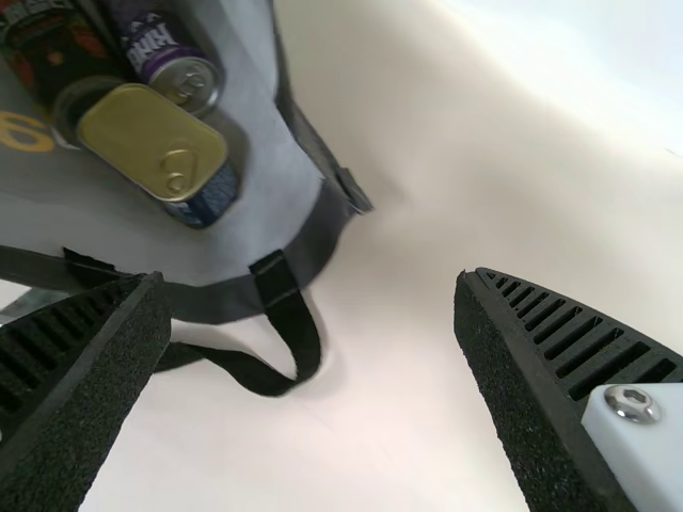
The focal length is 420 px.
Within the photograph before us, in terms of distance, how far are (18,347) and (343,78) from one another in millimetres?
308

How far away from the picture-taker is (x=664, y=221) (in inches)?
11.03

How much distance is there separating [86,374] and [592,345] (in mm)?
93

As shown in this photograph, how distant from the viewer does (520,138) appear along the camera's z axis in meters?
0.308

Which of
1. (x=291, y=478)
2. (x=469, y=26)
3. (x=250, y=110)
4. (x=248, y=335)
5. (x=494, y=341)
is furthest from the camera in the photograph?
(x=469, y=26)

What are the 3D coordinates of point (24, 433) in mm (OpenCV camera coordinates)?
(-47, 27, 62)

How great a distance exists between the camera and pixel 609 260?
272 mm

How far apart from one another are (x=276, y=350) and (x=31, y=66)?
0.813 ft

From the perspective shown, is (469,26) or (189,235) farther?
(469,26)

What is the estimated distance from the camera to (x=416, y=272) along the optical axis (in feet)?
0.900

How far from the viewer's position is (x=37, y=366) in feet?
0.248

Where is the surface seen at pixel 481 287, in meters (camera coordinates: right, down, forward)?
(0.035, 0.008, 0.104)

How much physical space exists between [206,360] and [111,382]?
18.3 cm

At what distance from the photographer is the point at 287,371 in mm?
253

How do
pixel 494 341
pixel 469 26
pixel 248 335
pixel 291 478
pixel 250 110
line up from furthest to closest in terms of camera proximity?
pixel 469 26, pixel 250 110, pixel 248 335, pixel 291 478, pixel 494 341

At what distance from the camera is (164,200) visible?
9.78 inches

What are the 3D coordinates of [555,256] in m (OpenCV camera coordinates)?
(0.140, 0.001, 0.275)

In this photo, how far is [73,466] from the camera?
7.0cm

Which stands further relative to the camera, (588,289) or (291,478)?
(588,289)

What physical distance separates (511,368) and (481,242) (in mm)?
211

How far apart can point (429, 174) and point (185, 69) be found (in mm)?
185

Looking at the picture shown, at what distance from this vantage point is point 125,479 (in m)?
0.235

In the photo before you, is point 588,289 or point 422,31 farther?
point 422,31
